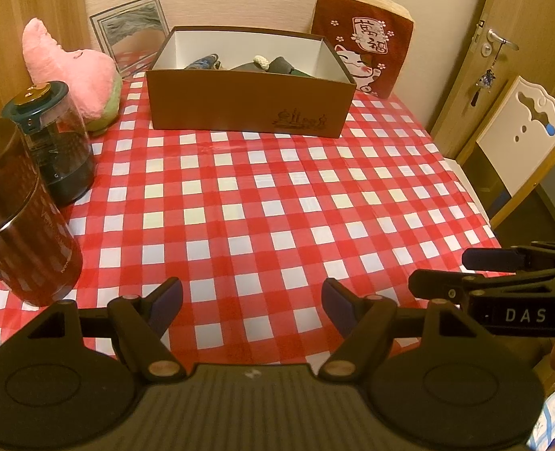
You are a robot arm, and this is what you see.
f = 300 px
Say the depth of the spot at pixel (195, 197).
That's 405 mm.

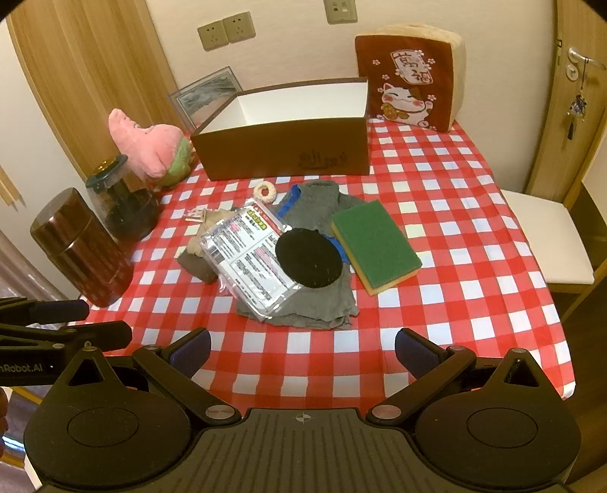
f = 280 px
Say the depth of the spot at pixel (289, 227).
That's 375 mm.

